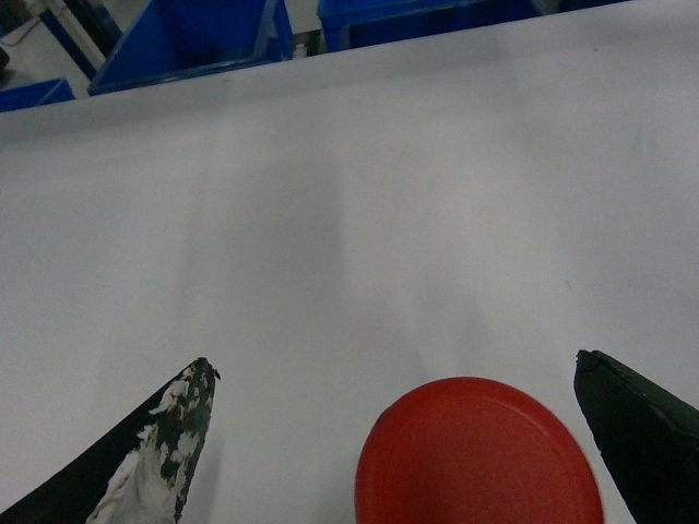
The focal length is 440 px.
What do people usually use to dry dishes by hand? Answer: A tea towel.
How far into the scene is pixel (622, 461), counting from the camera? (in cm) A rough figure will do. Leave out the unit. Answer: 8
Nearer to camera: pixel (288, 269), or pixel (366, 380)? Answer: pixel (366, 380)
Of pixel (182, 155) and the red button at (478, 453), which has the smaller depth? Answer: red button at (478, 453)
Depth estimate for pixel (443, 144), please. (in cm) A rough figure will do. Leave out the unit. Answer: 20
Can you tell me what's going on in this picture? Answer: A round red object sits between two dark gripper fingers on a pale, smooth surface, with some bins in the background.
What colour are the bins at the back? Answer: The bins at the back are blue.
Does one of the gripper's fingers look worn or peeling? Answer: Yes, the left one does.
